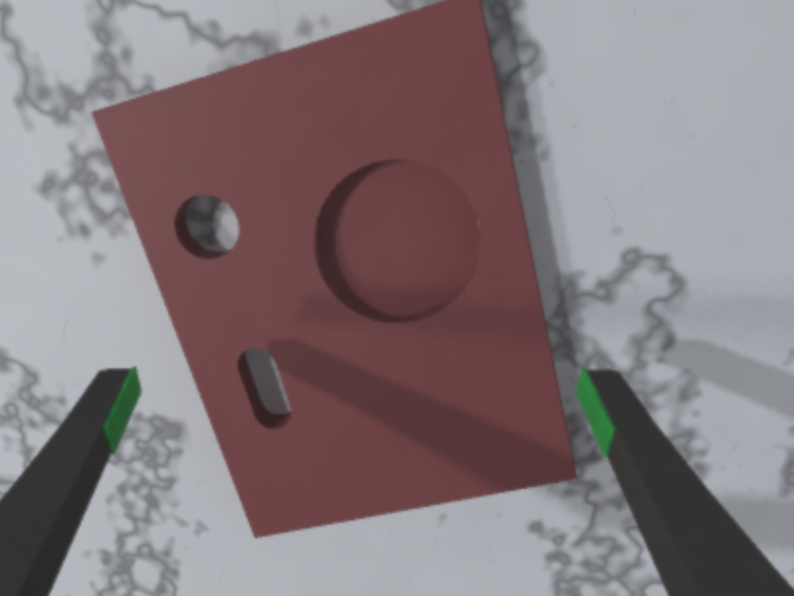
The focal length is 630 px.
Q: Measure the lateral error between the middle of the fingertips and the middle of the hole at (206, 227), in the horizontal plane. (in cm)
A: 5
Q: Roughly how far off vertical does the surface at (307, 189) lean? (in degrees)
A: 90
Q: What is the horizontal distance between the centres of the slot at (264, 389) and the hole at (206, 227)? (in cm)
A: 5
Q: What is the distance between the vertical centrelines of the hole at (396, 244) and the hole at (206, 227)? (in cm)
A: 5
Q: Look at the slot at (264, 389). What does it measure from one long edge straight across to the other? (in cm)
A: 1
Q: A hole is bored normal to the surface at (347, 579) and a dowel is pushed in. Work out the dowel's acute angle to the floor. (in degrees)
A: 90
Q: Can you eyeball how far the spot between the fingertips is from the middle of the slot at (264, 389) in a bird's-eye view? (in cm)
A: 3
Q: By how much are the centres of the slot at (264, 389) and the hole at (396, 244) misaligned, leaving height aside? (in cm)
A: 5
